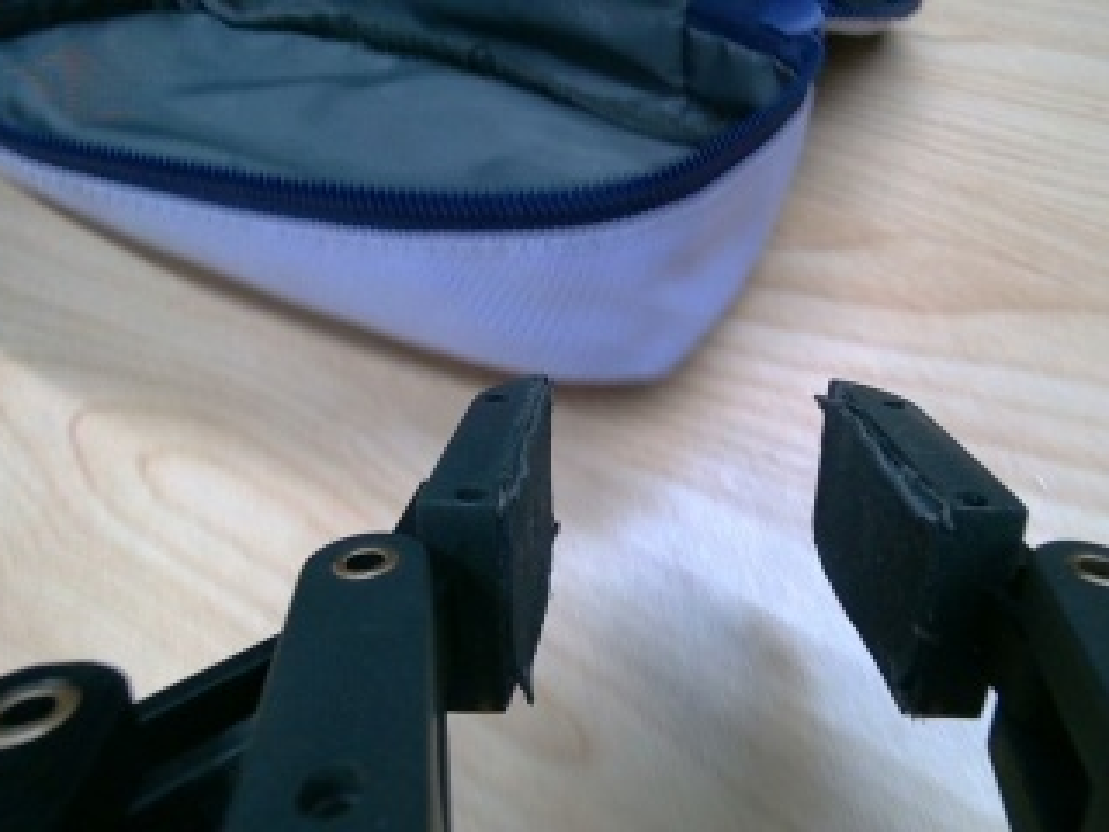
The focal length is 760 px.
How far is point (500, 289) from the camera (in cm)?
12.1
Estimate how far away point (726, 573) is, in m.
0.129
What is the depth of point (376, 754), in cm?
4.9
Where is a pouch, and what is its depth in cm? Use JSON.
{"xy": [483, 171], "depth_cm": 18.8}
